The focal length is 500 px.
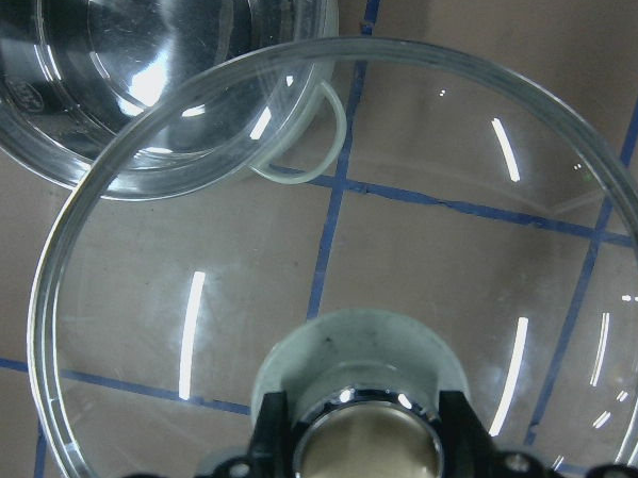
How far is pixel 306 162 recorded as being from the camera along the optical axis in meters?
0.436

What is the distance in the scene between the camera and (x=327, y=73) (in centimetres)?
31.4

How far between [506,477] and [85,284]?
1.480ft

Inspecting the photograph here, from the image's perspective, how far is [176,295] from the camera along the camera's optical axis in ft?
1.545

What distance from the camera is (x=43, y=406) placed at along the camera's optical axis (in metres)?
0.186

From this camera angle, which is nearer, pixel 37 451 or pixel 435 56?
pixel 435 56

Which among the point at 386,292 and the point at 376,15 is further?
the point at 386,292

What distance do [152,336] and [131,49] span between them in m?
0.261

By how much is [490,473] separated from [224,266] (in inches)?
14.81

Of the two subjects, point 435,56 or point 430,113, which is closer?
point 435,56

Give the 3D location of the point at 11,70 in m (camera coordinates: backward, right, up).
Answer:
(-0.338, -0.209, 0.114)

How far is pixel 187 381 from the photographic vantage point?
0.490m

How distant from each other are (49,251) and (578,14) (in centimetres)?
42.2

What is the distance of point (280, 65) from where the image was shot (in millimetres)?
179

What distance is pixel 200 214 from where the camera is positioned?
0.452 meters

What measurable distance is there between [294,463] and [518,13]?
0.401 metres

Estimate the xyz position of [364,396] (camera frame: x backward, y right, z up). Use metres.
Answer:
(-0.132, 0.012, -0.042)

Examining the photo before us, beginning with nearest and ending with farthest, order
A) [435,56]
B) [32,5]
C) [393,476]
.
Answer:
[393,476], [435,56], [32,5]

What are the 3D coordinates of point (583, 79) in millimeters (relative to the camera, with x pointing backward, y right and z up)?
(-410, 221, 134)

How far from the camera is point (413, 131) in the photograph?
426mm

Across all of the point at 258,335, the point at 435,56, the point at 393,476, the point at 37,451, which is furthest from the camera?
the point at 37,451

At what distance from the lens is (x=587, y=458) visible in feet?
1.604

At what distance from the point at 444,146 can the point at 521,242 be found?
0.367 feet
